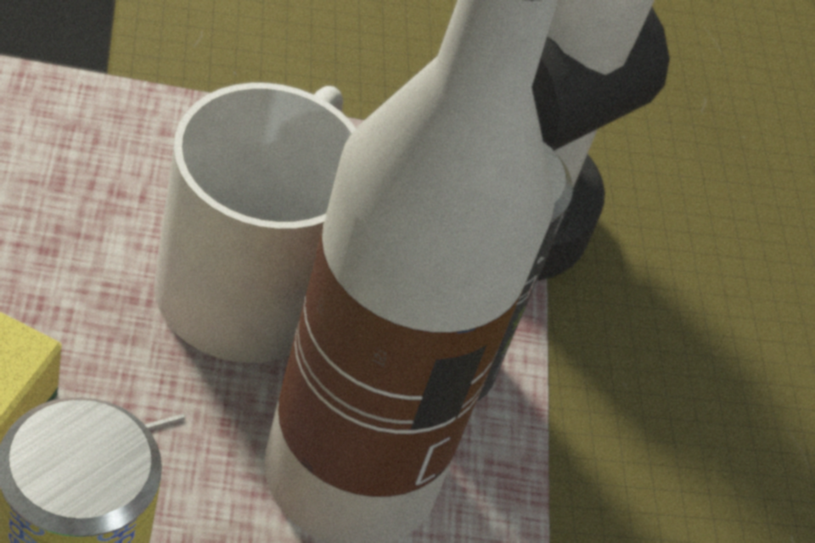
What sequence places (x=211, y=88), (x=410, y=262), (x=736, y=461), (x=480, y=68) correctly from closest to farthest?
(x=480, y=68), (x=410, y=262), (x=736, y=461), (x=211, y=88)

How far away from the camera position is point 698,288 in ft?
2.755

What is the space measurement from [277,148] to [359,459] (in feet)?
0.556

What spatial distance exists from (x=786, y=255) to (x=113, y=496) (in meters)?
0.439

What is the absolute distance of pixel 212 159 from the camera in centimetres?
75.6

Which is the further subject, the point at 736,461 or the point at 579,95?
the point at 736,461

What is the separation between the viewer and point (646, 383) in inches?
31.29

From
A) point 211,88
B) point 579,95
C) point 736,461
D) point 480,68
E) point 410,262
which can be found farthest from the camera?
point 211,88

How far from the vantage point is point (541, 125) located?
73.3cm

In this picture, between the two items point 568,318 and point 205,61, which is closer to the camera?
point 568,318

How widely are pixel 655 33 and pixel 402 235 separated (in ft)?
0.772

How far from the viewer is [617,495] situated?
75.2 centimetres

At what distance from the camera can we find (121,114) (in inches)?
32.76

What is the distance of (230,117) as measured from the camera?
740 mm

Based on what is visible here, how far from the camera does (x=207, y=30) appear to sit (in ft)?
2.901

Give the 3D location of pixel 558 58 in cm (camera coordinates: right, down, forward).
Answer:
(6.4, -9.0, 71.9)

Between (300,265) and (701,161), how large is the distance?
281mm

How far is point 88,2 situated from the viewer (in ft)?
6.605

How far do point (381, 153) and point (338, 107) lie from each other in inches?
8.34

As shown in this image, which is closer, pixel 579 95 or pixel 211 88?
pixel 579 95

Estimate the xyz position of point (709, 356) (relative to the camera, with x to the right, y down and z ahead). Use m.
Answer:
(0.144, 0.041, 0.813)

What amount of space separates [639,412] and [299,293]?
17.3 centimetres

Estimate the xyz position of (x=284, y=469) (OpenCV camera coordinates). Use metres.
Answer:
(-0.050, 0.081, 0.693)
